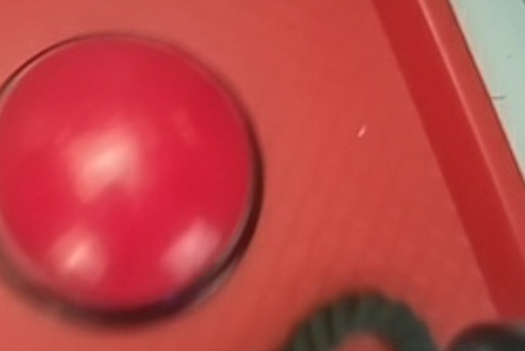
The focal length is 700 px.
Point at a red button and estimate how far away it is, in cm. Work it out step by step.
Pixel: (118, 167)
Opposite edges: (117, 36), (117, 316)
Size in the image = 316 − 36 = 280 px
True size ≈ 7.3 cm
Depth = focal length × true size / size in the image = 700 × 7.3 / 280 = 18.2 cm
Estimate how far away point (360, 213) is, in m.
0.211
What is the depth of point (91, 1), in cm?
21.5
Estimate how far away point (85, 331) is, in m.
0.205
